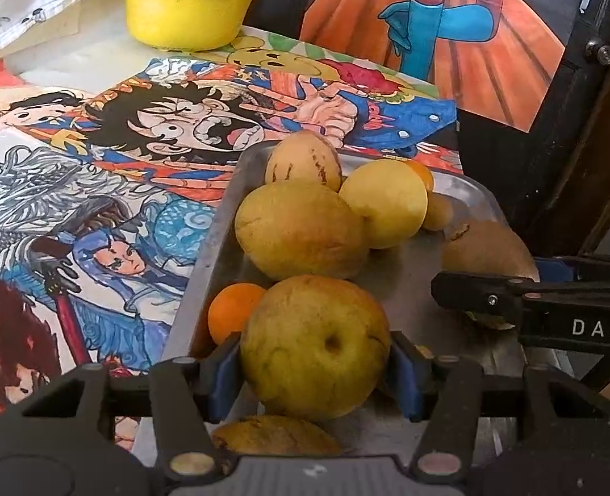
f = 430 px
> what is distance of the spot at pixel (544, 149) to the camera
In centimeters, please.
91
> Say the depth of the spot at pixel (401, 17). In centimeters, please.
79
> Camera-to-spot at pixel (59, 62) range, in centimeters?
43
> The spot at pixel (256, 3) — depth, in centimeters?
81
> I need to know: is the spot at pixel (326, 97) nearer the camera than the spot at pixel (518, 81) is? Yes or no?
yes
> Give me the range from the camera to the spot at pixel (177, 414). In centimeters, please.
7
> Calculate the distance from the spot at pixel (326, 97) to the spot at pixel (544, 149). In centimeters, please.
76
